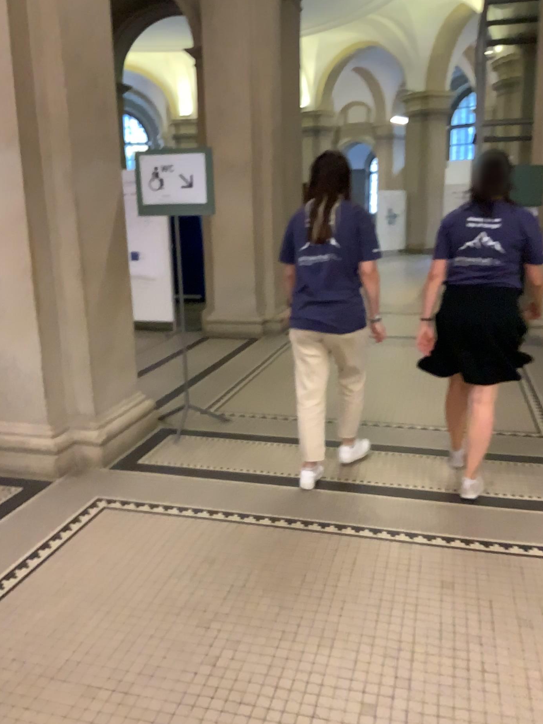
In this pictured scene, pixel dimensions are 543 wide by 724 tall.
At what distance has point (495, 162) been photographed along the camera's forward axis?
297 cm

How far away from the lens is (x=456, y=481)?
11.2ft

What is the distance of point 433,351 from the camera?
3.23 meters

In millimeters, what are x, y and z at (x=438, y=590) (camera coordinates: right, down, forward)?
(640, 873, 2445)

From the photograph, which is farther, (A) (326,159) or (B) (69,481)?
(B) (69,481)

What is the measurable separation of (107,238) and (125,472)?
55.3 inches

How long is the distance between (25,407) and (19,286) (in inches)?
27.3

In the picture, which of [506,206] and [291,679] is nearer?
[291,679]

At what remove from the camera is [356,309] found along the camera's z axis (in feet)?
10.3

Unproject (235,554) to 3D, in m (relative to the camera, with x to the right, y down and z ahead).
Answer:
(-0.16, 0.83, 2.74)

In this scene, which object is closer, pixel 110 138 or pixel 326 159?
pixel 326 159

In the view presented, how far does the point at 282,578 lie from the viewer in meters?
2.55

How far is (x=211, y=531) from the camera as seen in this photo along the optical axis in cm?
295

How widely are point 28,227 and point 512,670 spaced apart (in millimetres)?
3014

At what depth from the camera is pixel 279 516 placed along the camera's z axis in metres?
3.08

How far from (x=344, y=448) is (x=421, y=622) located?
1420mm

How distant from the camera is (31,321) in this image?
3.52 metres

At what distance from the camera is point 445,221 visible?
3112 mm

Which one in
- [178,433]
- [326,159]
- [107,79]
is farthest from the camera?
[178,433]

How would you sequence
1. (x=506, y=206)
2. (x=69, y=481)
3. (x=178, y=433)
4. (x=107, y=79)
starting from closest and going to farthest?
(x=506, y=206)
(x=69, y=481)
(x=107, y=79)
(x=178, y=433)

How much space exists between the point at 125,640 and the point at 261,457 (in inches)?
66.3

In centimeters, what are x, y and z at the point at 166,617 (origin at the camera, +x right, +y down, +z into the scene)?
(-38, 93, 233)

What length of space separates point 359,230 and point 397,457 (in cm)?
142
